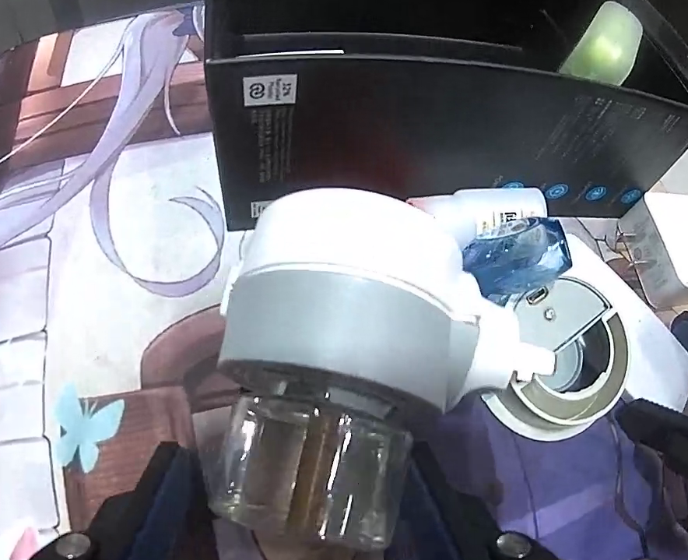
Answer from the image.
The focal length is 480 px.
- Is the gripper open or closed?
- Open, with its fingers apart
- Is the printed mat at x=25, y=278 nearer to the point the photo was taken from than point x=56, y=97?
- yes
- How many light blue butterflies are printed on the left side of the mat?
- There is one light blue butterfly.
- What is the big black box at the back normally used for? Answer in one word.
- Packaging
